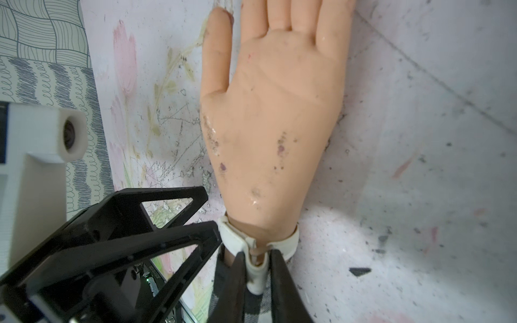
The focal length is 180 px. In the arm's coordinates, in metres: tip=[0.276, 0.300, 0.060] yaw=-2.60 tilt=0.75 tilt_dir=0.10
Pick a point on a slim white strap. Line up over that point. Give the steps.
Slim white strap: pixel (237, 241)
Going straight down, the gripper lands at: (300, 224)
Error right in the picture ≈ -0.010 m
Error up in the picture ≈ 0.009 m (measured parallel to the ground, though from here the point appears below the landing spot)
Picture right, in the arm's axes = (cos(yaw), sin(yaw)) = (cos(-2.60), sin(-2.60)) = (-0.857, -0.516)
Picture up, in the arm's axes = (-sin(yaw), cos(yaw)) = (0.516, -0.857)
Move = error right · picture right + error up · picture up = -0.010 · (-0.857, -0.516) + 0.009 · (0.516, -0.857) = (0.013, -0.003) m
Target = tip + move = (0.276, 0.300) + (0.013, -0.003) = (0.289, 0.297) m
Distance to move = √(0.013² + (-0.003)²) = 0.013 m
Lined up before the move (within 0.02 m)? 0.013 < 0.02, so yes
